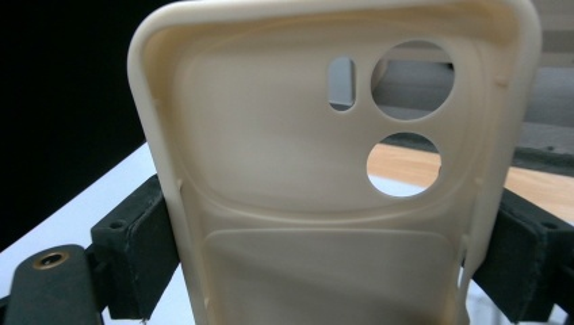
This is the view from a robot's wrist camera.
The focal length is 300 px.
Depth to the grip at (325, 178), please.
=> 7.4cm
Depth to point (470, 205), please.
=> 7.2cm
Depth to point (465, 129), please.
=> 6.6cm
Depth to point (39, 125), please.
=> 110.1cm
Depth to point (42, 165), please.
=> 112.9cm
